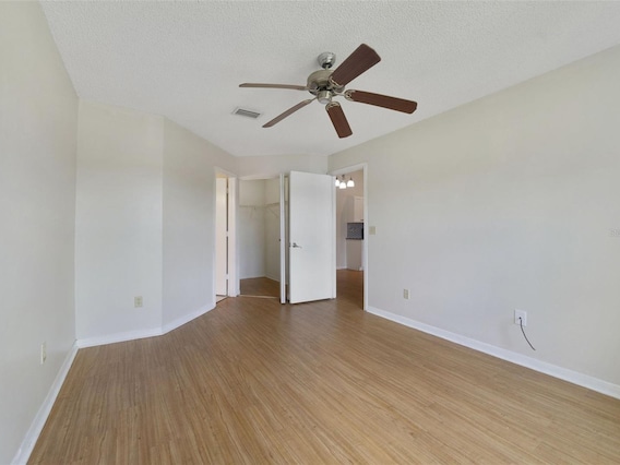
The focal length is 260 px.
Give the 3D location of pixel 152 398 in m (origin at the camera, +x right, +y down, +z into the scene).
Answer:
(-1.06, 1.12, 1.73)

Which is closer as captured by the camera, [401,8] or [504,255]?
[401,8]

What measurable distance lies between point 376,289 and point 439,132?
205cm

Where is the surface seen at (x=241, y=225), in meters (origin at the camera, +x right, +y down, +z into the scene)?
(-1.56, -0.16, 5.92)

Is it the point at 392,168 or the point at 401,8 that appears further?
the point at 392,168

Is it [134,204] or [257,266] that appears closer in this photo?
[134,204]

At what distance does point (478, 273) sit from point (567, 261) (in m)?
0.63

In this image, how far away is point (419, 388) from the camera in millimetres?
1956

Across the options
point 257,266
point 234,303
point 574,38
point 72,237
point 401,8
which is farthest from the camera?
point 257,266

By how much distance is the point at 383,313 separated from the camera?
11.6ft

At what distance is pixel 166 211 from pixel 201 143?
1119 mm

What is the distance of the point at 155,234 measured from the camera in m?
2.73

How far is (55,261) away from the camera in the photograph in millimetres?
1843

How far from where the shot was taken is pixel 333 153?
14.0 ft

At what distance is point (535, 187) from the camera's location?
2248mm

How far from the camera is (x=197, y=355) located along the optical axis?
2.36 meters

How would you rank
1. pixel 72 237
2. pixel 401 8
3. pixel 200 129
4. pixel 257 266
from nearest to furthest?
1. pixel 401 8
2. pixel 72 237
3. pixel 200 129
4. pixel 257 266

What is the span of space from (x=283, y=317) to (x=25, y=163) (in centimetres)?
282

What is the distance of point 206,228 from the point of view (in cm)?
356

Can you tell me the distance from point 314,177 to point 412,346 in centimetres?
265

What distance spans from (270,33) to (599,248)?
2683 millimetres

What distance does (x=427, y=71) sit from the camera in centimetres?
212

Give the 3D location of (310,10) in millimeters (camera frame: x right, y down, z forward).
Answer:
(-2, -1256, 1498)
